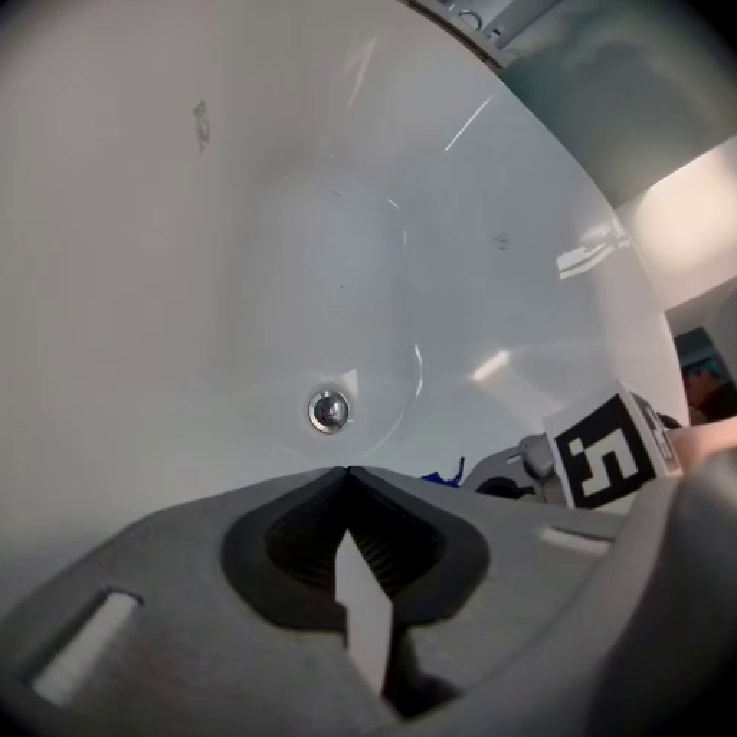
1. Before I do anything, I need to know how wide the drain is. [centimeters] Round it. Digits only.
7
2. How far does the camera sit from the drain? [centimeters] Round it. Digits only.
35
